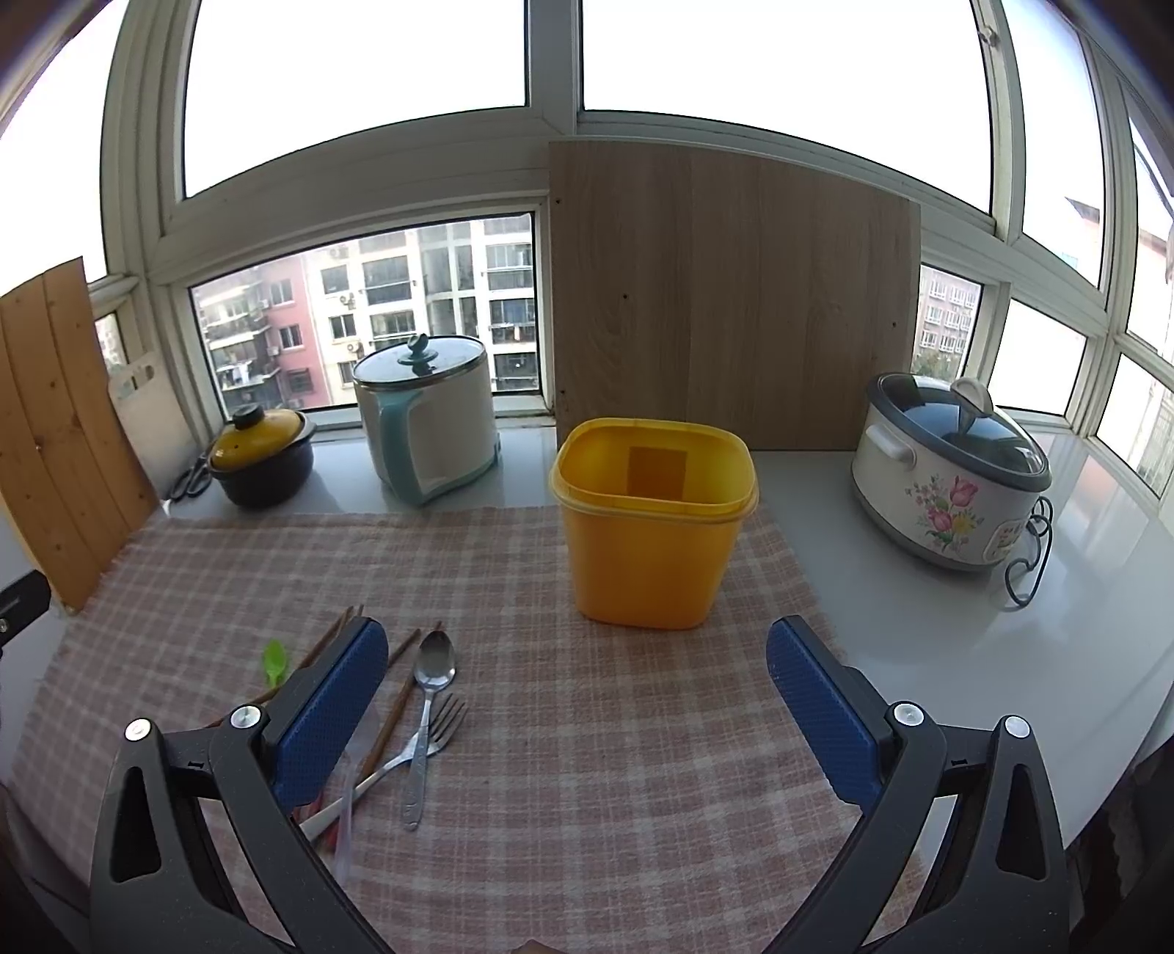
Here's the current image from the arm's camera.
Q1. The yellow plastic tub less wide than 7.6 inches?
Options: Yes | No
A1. Yes

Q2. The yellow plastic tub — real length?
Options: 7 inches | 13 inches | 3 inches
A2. 7 inches

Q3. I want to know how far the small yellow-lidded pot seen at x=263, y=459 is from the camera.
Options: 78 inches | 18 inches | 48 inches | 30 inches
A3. 18 inches

